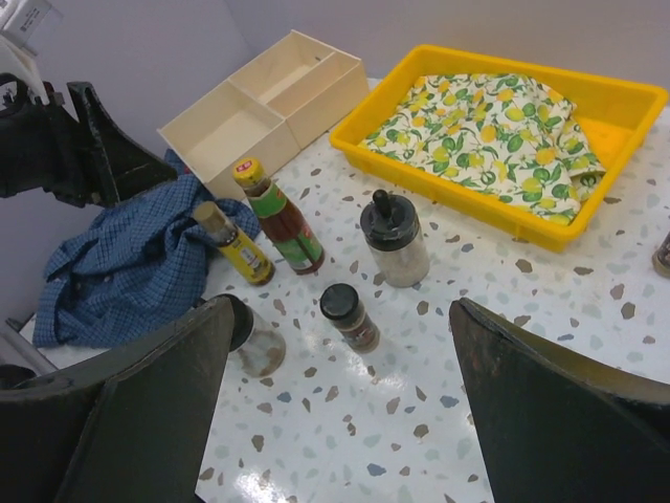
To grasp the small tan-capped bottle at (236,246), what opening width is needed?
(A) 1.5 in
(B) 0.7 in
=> A
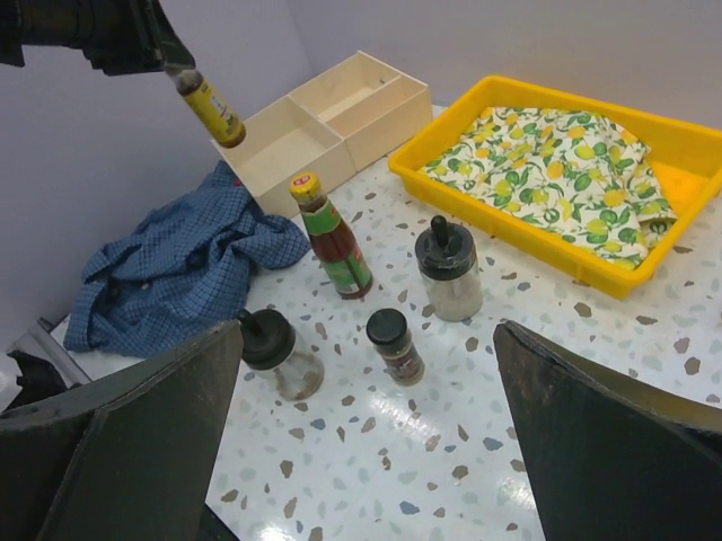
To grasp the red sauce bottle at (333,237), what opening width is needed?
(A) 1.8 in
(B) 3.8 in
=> A
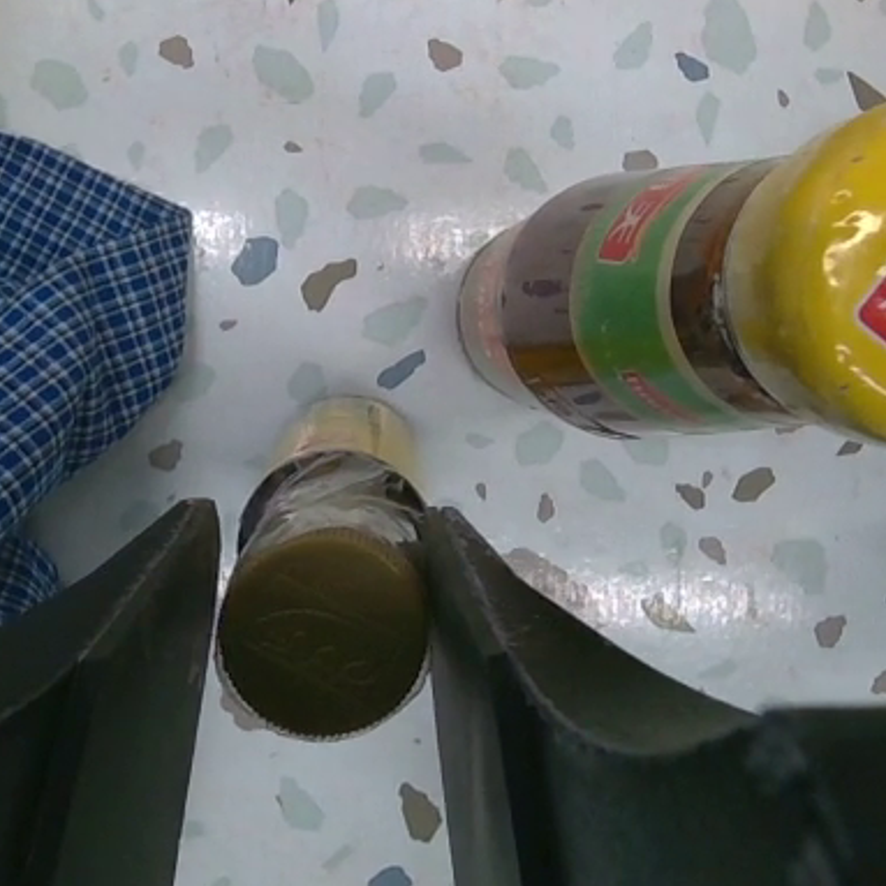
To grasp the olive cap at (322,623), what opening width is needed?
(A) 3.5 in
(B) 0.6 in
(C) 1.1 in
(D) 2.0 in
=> C
